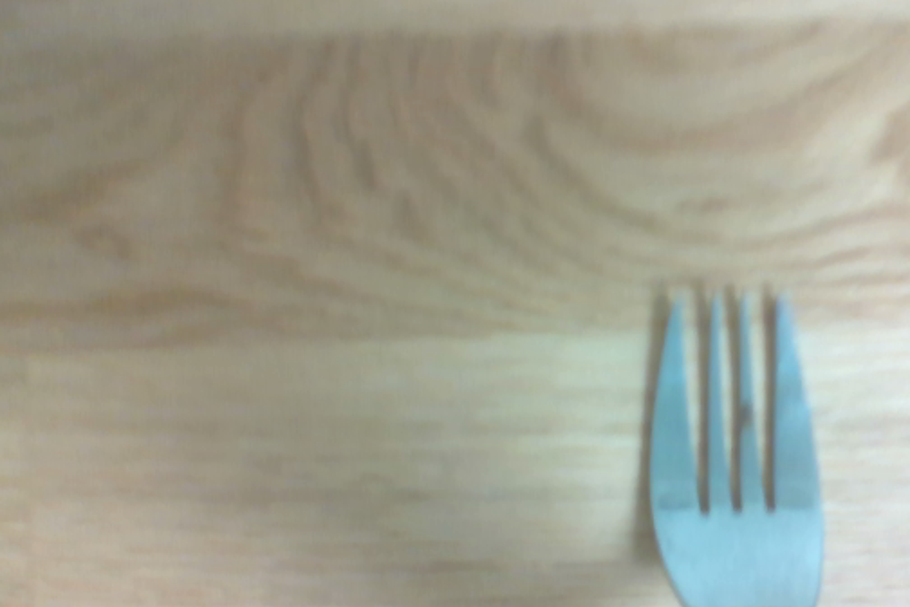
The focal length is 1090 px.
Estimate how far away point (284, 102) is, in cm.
18.4
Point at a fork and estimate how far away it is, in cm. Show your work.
Location: (742, 559)
Edge pixels: (668, 572), (821, 557)
Apparent size = sqrt((821 - 668)**2 + (572 - 557)**2) = 154 px
Actual size ~ 2.5 cm
Distance = focal length * actual size / apparent size = 1090 * 2.5 / 154 = 17.7 cm
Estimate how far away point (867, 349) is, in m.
0.185
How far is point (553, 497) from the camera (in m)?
0.184
